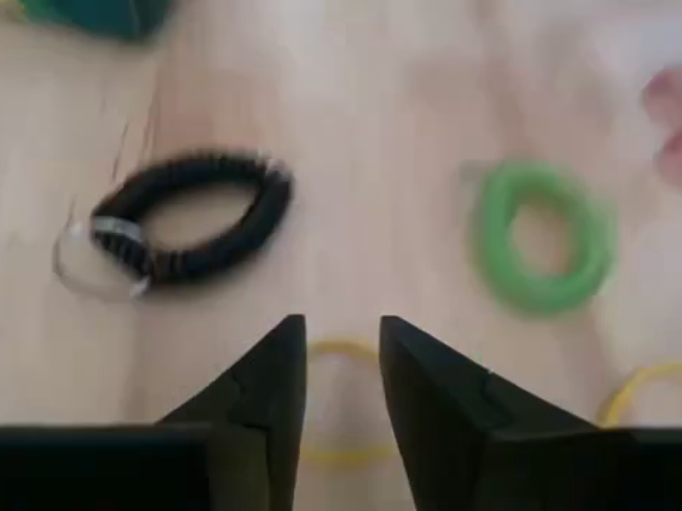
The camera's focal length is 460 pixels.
Query: Distance of pixel (x=347, y=328) from camera < 10 in?
Result: yes
Query: Roughly how far is pixel (x=542, y=233) from the wooden table at (x=387, y=156) in the actual scene? A rough figure will do. Answer in a sentence.
Result: Measured point to point, pixel (x=542, y=233) and the wooden table at (x=387, y=156) are 2 in apart.
Query: Pixel (x=347, y=328) from pixel (x=488, y=440), distance? A rough figure will do. Answer in a sentence.
Result: The Euclidean distance from pixel (x=347, y=328) to pixel (x=488, y=440) measures 3 in.
